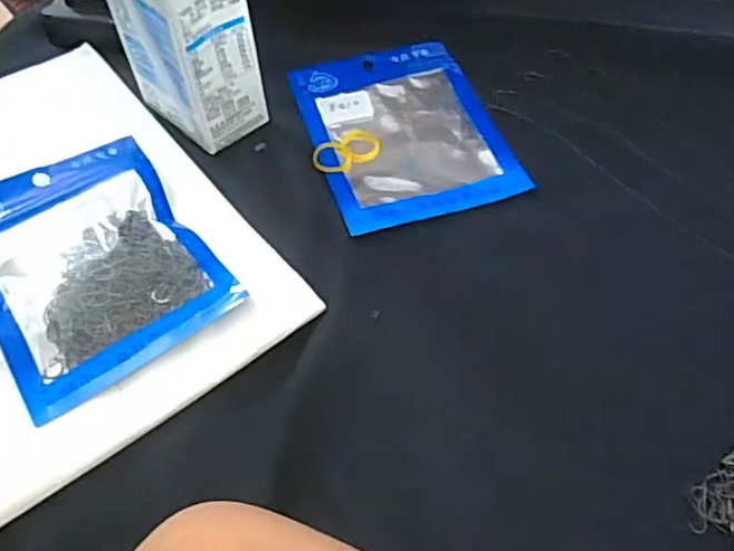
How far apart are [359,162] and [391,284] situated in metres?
0.082

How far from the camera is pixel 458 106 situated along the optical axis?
36.5 centimetres

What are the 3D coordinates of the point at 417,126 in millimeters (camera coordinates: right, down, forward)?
(28, -83, 358)

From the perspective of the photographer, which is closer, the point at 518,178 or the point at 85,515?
the point at 85,515

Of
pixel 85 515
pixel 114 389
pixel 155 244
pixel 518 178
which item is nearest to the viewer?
pixel 85 515

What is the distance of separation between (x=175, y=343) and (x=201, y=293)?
0.025 meters

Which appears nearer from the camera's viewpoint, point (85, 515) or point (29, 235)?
point (85, 515)

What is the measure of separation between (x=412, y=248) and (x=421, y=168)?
0.180 ft

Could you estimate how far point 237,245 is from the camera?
0.994 ft

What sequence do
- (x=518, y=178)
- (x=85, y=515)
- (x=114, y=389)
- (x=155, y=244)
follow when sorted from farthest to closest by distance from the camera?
(x=518, y=178), (x=155, y=244), (x=114, y=389), (x=85, y=515)

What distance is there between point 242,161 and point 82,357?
13.4 centimetres

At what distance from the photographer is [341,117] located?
36.1 centimetres

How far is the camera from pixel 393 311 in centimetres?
28.8

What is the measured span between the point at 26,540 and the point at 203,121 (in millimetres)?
206

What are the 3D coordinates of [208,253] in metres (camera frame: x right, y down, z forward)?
(-0.073, -0.010, 0.296)

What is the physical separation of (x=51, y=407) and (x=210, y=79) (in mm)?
170

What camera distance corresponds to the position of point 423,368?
0.276 m

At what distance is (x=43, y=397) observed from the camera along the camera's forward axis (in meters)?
0.256

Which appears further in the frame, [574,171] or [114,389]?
[574,171]

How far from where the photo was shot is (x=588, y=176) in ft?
1.092

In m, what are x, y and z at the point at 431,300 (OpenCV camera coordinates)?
(0.030, 0.011, 0.295)

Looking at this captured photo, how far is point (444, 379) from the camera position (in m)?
0.276

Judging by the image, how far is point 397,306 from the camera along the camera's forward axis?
0.951 feet
